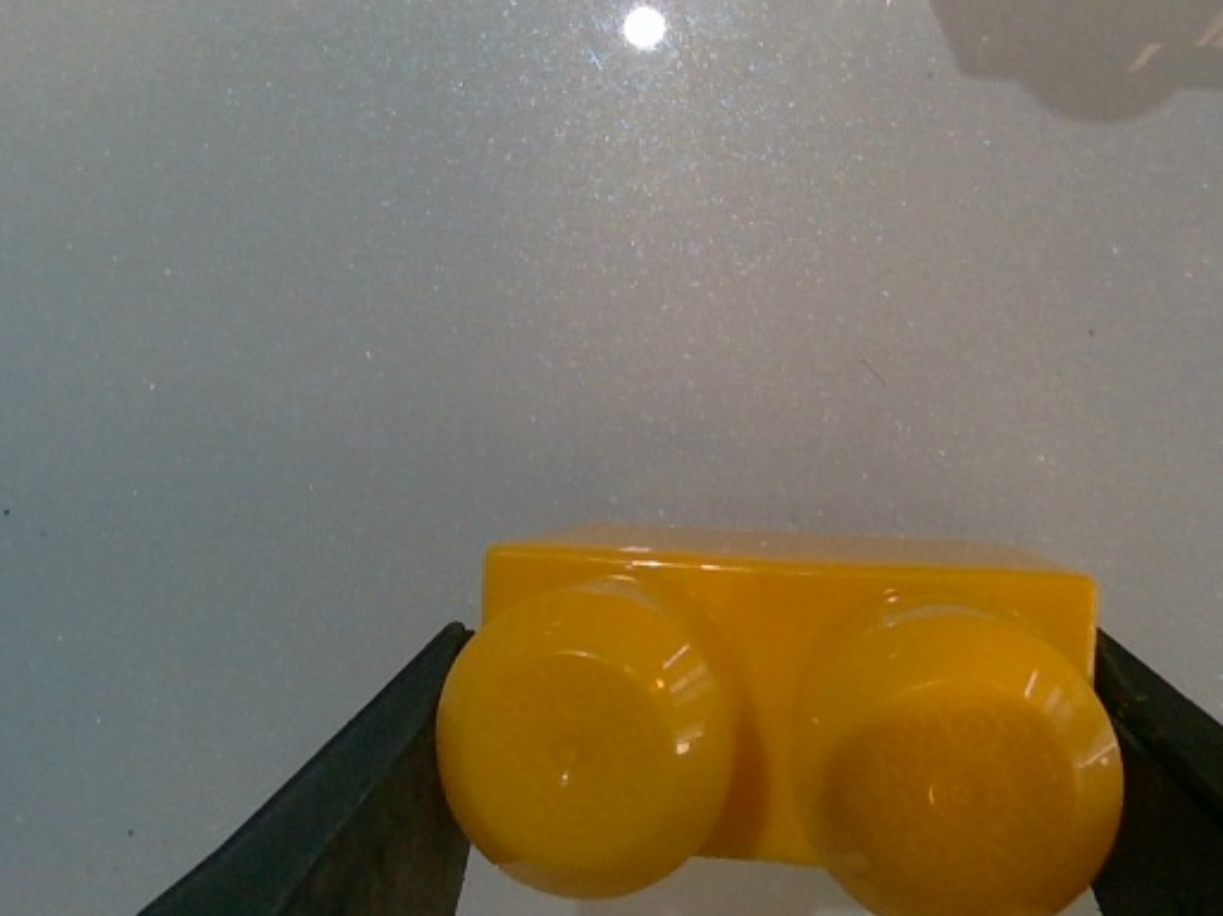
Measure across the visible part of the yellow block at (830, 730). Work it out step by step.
True span ≈ 5.5 cm
Edges: (443, 700), (1115, 752)
Span in the image = √((1115 - 443)² + (752 - 700)²) = 674 px
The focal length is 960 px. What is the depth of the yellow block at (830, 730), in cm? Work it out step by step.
Distance = focal length · true span / span in the image = 960 · 5.5 / 674 = 7.8 cm
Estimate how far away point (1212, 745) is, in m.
0.081
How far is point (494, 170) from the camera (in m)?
0.144
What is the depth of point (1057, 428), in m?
0.133
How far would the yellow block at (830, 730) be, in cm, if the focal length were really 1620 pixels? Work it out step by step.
Distance = focal length · true span / span in the image = 1620 · 5.5 / 674 = 13.2 cm
